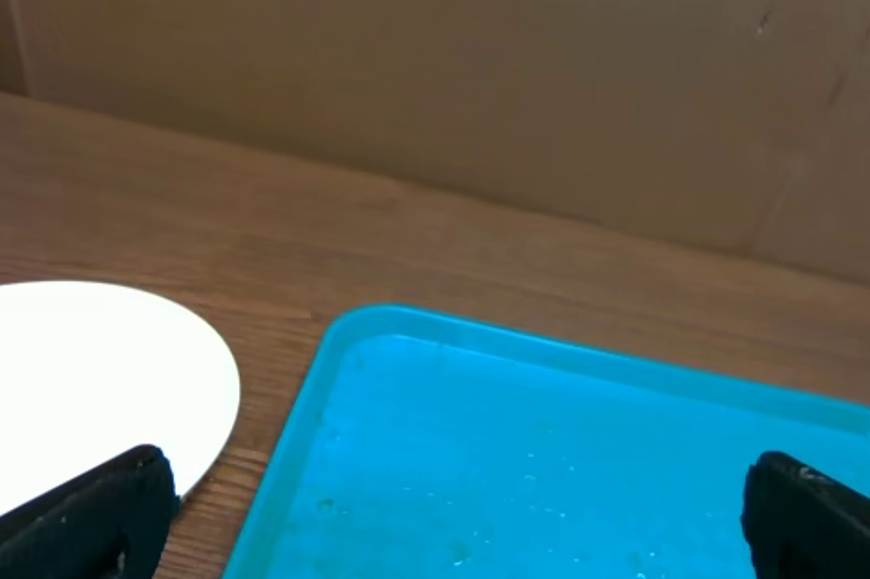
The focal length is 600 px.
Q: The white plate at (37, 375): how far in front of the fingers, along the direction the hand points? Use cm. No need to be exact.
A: 17 cm.
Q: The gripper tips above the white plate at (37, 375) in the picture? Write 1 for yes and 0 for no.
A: 0.
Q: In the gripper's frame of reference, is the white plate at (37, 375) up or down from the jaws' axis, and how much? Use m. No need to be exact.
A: 0.11 m down.
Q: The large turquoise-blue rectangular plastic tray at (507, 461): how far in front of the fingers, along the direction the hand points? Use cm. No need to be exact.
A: 17 cm.
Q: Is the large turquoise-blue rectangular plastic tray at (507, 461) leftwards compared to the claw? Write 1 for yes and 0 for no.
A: 0
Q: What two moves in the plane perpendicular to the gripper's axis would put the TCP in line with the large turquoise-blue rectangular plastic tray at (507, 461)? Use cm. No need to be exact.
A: 3 cm to the right / 16 cm down.
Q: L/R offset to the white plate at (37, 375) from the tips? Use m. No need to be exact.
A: 0.21 m to the left.
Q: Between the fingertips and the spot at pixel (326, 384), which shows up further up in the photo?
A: The spot at pixel (326, 384).
